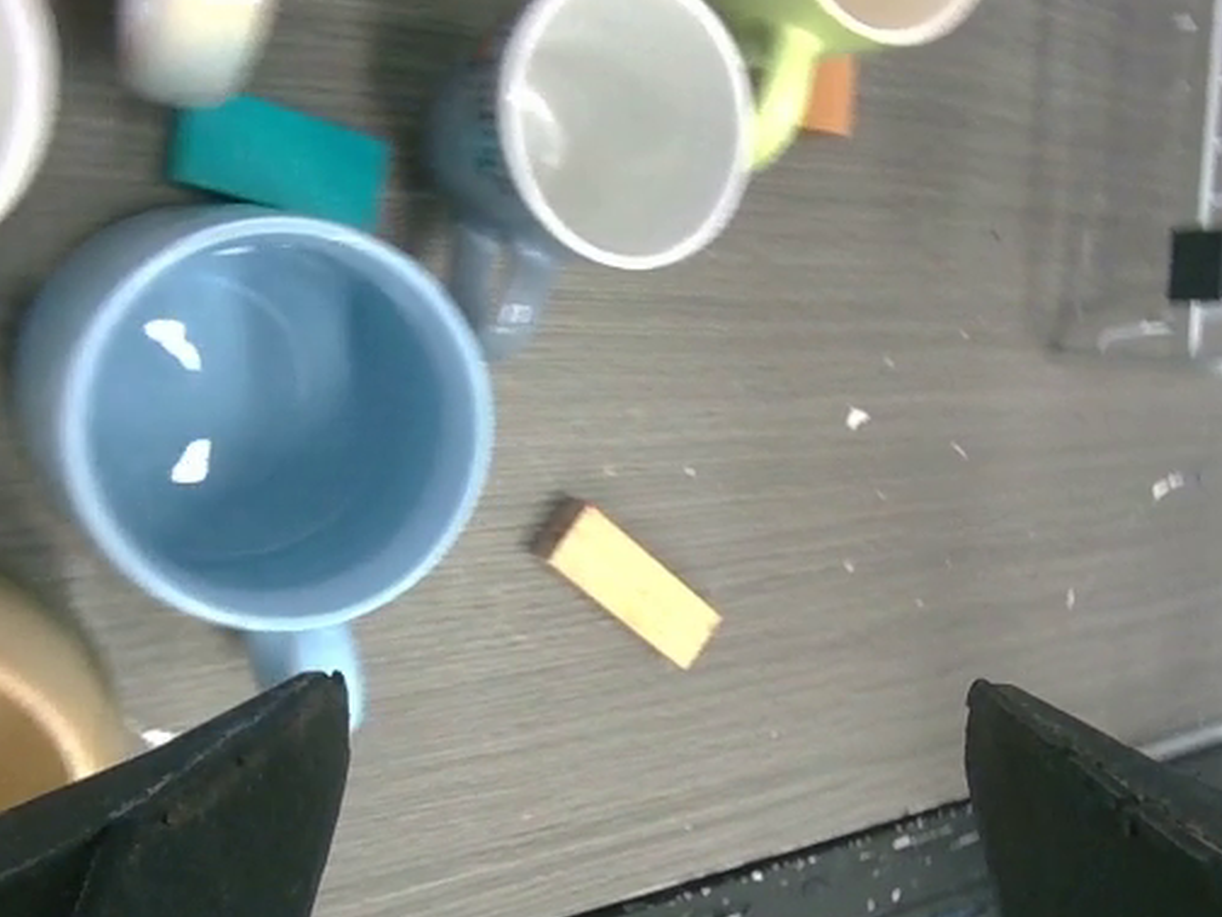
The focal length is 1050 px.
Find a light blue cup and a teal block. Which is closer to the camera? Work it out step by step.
Light blue cup: pixel (250, 413), depth ≈ 29.5 cm
Teal block: pixel (280, 158), depth ≈ 26.8 cm
Comparison: 26.8 < 29.5
Answer: teal block
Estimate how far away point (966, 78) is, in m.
0.420
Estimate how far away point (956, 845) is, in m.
0.533
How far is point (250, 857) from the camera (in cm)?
11.4
